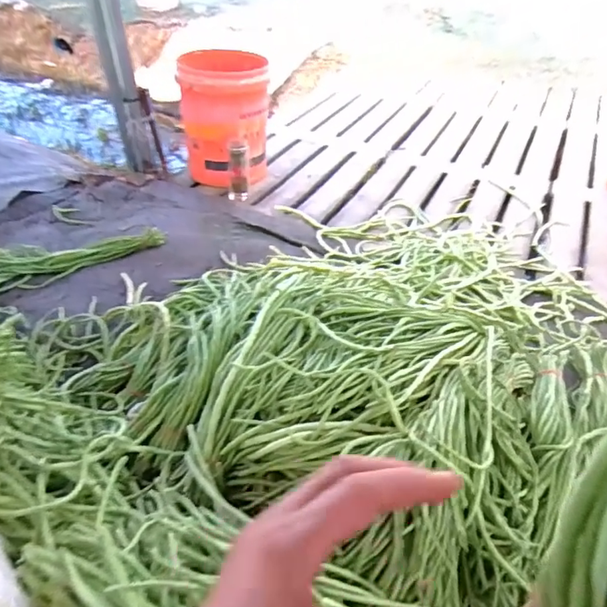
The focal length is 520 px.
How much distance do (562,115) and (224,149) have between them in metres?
1.63

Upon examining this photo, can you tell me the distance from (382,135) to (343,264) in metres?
1.02

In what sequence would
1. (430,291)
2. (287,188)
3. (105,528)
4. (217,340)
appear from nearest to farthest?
(105,528), (217,340), (430,291), (287,188)

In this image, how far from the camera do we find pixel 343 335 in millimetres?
884

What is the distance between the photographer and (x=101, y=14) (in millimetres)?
1515

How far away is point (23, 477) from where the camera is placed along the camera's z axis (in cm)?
76.8

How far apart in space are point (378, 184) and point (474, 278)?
637 millimetres

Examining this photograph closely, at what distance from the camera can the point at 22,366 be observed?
1.03 m

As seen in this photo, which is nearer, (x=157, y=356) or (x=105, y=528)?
(x=105, y=528)

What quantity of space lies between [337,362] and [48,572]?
47.3 centimetres

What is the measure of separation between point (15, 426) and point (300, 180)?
124.2 cm

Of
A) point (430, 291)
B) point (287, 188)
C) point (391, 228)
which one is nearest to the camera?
point (430, 291)

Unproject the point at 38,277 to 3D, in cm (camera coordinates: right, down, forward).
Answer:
(-67.9, -6.6, 132.2)

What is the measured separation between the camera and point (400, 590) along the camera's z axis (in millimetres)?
669

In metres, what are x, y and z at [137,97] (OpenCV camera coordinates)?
(-0.537, -0.666, 1.670)

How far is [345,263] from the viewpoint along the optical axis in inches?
52.26

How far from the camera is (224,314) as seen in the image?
998 millimetres

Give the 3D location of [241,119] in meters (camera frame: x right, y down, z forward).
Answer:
(-0.189, -0.559, 1.568)

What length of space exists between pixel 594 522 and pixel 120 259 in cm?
129.8

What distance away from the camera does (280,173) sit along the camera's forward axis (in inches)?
71.46

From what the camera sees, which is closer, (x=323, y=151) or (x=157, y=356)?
(x=157, y=356)

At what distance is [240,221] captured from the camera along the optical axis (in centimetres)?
153.6

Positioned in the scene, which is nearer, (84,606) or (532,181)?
(84,606)
